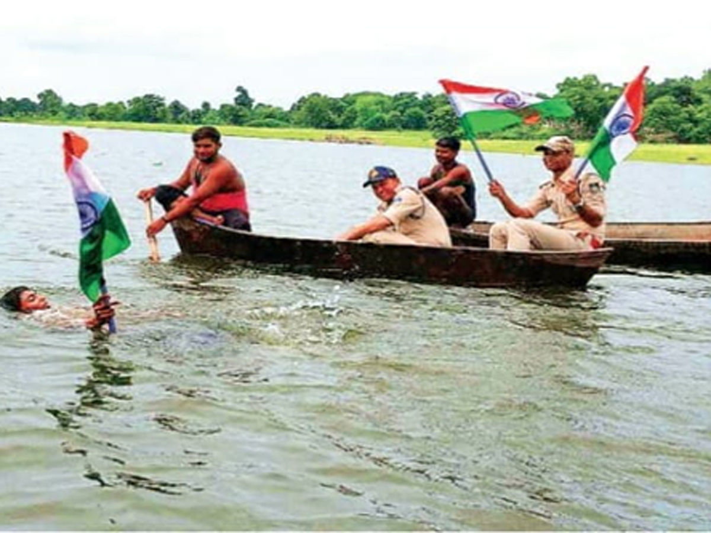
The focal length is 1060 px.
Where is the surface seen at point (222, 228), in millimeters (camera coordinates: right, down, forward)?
(-1756, -504, 13953)

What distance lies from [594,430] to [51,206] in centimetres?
1951

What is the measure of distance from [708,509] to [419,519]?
151 cm

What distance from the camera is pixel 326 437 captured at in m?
6.52

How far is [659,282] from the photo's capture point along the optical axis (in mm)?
14344

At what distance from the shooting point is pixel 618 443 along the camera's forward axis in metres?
6.51

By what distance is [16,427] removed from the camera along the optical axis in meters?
6.50

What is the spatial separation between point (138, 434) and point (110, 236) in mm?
2094

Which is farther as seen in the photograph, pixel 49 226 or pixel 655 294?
pixel 49 226

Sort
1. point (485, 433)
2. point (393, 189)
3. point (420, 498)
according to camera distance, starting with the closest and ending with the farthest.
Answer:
point (420, 498), point (485, 433), point (393, 189)

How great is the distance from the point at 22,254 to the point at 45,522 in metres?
10.7

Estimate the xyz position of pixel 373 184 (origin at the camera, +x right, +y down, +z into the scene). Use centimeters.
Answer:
(21, -95, 1218)

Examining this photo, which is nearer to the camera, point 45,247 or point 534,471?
point 534,471

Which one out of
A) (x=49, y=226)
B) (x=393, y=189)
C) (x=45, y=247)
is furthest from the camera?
(x=49, y=226)

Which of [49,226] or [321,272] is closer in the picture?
[321,272]

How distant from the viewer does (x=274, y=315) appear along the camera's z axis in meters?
10.3

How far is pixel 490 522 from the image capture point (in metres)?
5.27

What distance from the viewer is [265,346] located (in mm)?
8844

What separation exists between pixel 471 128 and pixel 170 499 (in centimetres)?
973

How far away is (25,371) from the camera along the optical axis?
7.94m

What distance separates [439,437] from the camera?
654 cm

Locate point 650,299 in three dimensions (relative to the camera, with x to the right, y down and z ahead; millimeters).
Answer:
(3557, 397, 12758)

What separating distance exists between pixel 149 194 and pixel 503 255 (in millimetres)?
4907
